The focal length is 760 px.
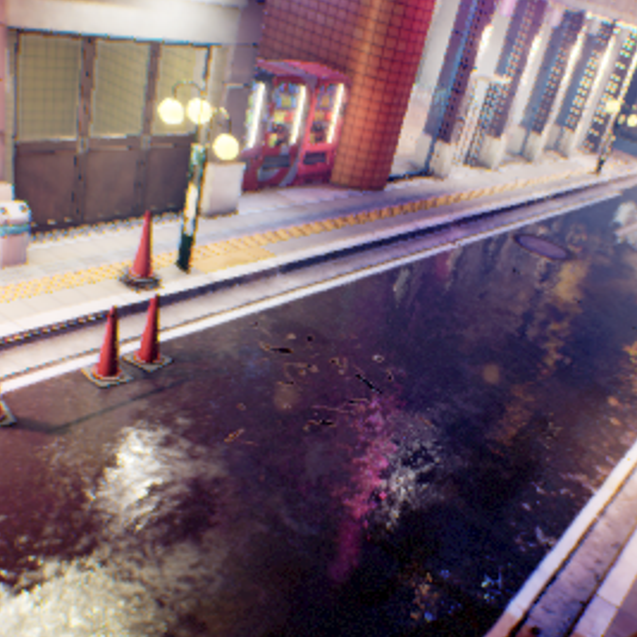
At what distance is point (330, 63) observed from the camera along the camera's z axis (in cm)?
1532

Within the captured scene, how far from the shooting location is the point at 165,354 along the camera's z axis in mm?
9088

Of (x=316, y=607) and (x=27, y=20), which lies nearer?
(x=316, y=607)

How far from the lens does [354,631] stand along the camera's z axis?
19.4ft

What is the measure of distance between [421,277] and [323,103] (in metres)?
4.13

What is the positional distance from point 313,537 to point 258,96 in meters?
8.75

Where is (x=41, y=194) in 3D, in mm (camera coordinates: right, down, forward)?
(-3434, -1511, 10334)

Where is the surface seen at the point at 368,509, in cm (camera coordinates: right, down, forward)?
(52, 189, 732)

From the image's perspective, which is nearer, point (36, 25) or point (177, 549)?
point (177, 549)

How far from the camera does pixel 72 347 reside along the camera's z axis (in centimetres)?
878

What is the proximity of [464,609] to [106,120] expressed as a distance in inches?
407

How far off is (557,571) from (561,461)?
2031 mm

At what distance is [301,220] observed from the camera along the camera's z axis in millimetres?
13596

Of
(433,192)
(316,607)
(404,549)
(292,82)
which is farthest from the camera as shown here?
(433,192)

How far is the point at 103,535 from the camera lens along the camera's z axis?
6.36 m

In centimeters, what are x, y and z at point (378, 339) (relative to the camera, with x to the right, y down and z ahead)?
(88, 34, 1063)

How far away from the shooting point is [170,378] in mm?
8665

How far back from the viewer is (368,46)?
582 inches

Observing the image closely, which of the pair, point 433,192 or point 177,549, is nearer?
point 177,549

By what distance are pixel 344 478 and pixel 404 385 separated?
2275 millimetres

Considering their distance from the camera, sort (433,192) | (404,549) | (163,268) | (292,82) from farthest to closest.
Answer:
(433,192), (292,82), (163,268), (404,549)

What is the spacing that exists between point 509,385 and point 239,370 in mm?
3753

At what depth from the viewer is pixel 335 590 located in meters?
6.28
